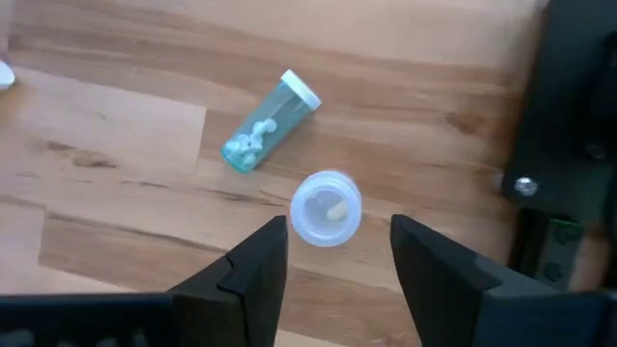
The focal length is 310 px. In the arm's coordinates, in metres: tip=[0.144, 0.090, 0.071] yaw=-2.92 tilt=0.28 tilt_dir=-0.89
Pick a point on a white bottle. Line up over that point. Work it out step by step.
White bottle: at (7, 76)
Where the gripper would land: (350, 188)
Error right in the picture: about -0.225 m
Error up in the picture: about 0.071 m
Picture right, in the arm's axes = (cos(yaw), sin(yaw)) = (cos(-2.92), sin(-2.92)) = (-0.976, -0.220)
Picture up, in the arm's axes = (-sin(yaw), cos(yaw)) = (0.220, -0.976)
Move = error right * picture right + error up * picture up = -0.225 * (-0.976, -0.220) + 0.071 * (0.220, -0.976) = (0.235, -0.020) m
Target = tip + move = (0.144, 0.090) + (0.235, -0.020) = (0.379, 0.070) m
Distance to move = sqrt(0.235^2 + (-0.020)^2) = 0.236 m
Lined up before moving (within 0.02 m)? 0.236 >= 0.02, so no
